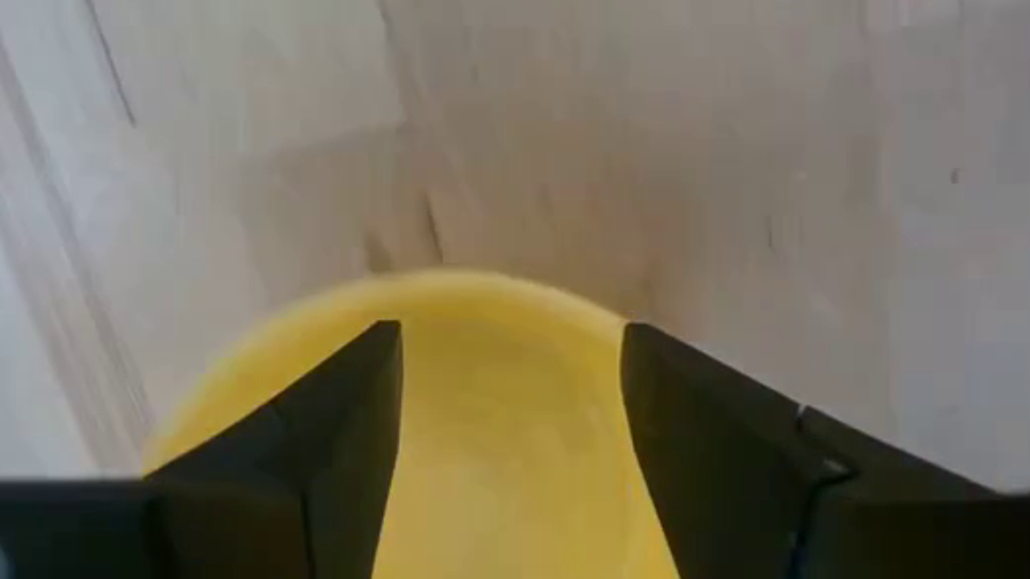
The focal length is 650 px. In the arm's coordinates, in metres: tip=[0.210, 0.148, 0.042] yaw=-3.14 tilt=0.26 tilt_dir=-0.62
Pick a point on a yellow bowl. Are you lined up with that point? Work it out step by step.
Yellow bowl: at (530, 362)
Spot straight below the gripper: (541, 303)
Offset right in the image ≈ -0.002 m
Offset up in the image ≈ -0.015 m
Image right, in the arm's axes = (cos(yaw), sin(yaw)) = (cos(-3.14), sin(-3.14)) = (-1.000, -0.002)
Image up, in the arm's axes = (-sin(yaw), cos(yaw)) = (0.002, -1.000)
Move = offset right × image right + offset up × image up = -0.002 × (-1.000, -0.002) + (-0.015) × (0.002, -1.000) = (0.002, 0.015) m
New position = tip + move = (0.210, 0.148) + (0.002, 0.015) = (0.212, 0.163) m
Length of the move = √(0.002² + 0.015²) = 0.015 m
Lined up (within 0.02 m)? 0.015 < 0.02, so yes
